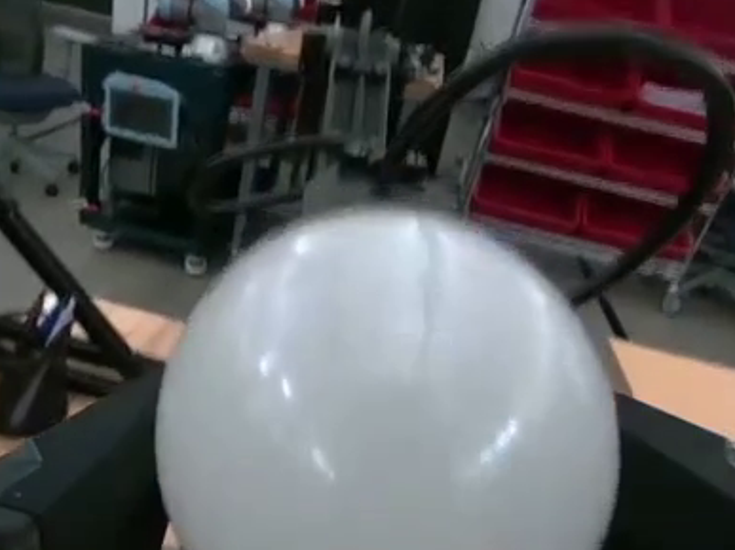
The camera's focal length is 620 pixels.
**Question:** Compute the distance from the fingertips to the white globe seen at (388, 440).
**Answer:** 4.2 cm.

